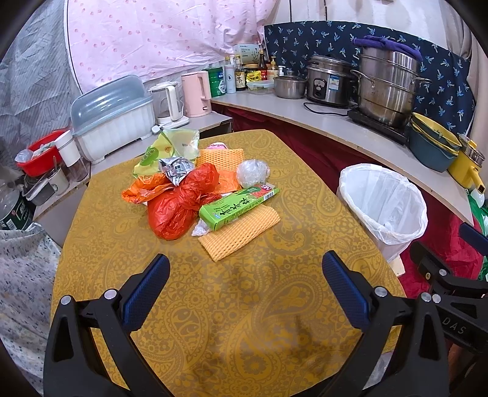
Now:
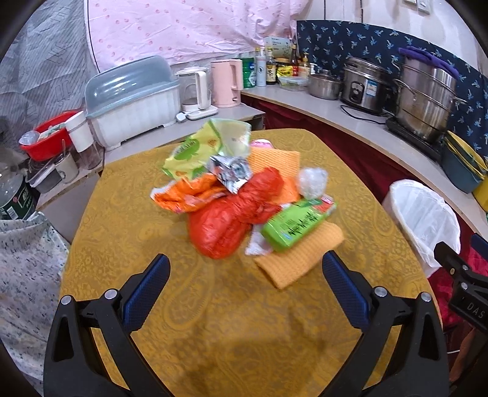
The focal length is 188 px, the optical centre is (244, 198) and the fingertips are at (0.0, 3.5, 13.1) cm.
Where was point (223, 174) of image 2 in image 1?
[168, 172]
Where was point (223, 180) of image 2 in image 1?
[169, 176]
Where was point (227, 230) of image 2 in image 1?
[175, 215]
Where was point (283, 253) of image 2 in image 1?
[218, 232]
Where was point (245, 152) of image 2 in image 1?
[195, 154]
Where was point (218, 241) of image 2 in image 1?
[167, 224]
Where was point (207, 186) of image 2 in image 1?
[158, 182]
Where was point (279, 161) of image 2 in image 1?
[226, 158]
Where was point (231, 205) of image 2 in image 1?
[177, 196]
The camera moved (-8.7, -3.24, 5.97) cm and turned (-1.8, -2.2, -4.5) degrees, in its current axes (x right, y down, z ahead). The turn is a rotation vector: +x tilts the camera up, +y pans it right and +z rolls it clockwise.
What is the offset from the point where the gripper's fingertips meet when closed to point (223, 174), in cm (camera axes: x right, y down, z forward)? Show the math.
Same point in image 1: (168, 172)
Lens distortion: too large to triangulate
Estimated depth ≈ 24.8 cm
Right of the camera = (x - centre x) * depth / focal length = (223 - 244) * 24.8 / 188 = -2.8 cm
Down from the camera = (y - centre y) * depth / focal length = (174 - 198) * 24.8 / 188 = -3.2 cm
From the fingertips = (right, down, depth) - fingertips = (-2.8, -3.2, 24.8) - (0.0, 3.5, 13.1) = (-2.8, -6.7, 11.7) cm
Between the fingers? no
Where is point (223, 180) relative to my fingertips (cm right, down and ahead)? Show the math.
Same point in image 1: (169, 176)
Lens distortion: too large to triangulate
Estimated depth ≈ 25.2 cm
Right of the camera = (x - centre x) * depth / focal length = (223 - 244) * 25.2 / 188 = -2.8 cm
Down from the camera = (y - centre y) * depth / focal length = (180 - 198) * 25.2 / 188 = -2.4 cm
From the fingertips = (right, down, depth) - fingertips = (-2.8, -2.4, 25.2) - (0.0, 3.5, 13.1) = (-2.8, -5.9, 12.1) cm
Between the fingers? no
